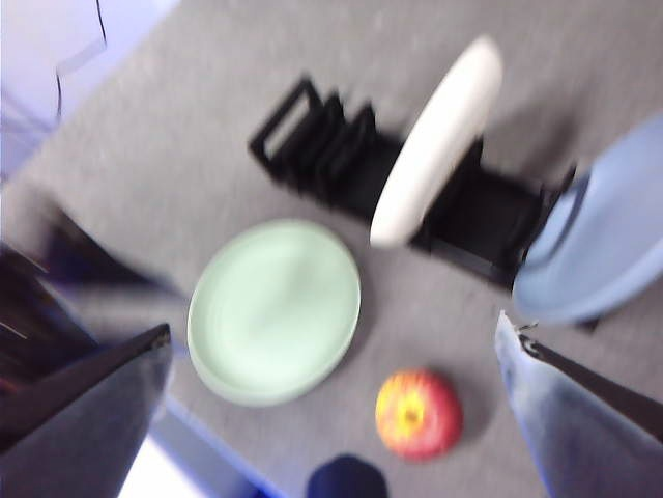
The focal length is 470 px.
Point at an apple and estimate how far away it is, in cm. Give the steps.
Pixel: (418, 414)
Edges: (375, 415), (462, 415)
Size in pixels = 462 - 375 = 87 px
True size ≈ 7.0 cm
Depth = focal length × true size / size in pixels = 470 × 7.0 / 87 = 37.8 cm
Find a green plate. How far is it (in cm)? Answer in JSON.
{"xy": [275, 310], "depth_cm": 51.8}
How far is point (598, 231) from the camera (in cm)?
40.4
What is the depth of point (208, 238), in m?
0.596
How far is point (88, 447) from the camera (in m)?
0.092
